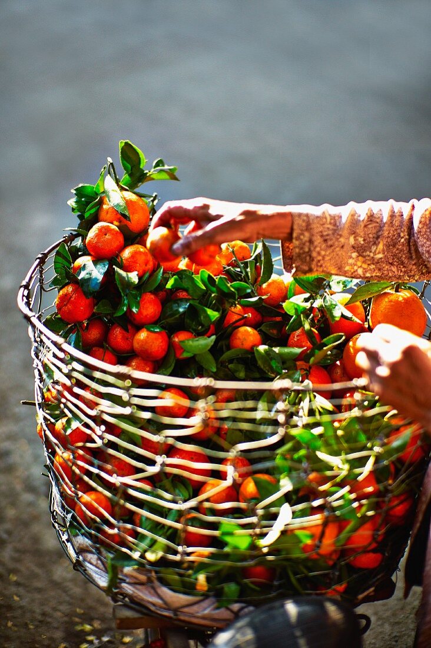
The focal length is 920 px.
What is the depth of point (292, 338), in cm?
105.8
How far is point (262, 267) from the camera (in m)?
1.098
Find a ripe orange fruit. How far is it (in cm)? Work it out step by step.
Pixel: (398, 311)
Edges: (371, 304), (426, 318)
Size in pixels = sqrt((426 - 371)^2 + (318 - 304)^2) = 57 px
Actual size: about 6.5 cm
Depth = focal length * actual size / size in pixels = 920 * 6.5 / 57 = 104.9 cm
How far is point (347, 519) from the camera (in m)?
0.912
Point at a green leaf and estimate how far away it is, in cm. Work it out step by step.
Pixel: (369, 291)
Edges: (345, 304), (393, 282)
Size in pixels = sqrt((393 - 345)^2 + (304 - 282)^2) = 53 px
Actual size: about 6.1 cm
Depth = focal length * actual size / size in pixels = 920 * 6.1 / 53 = 105.9 cm
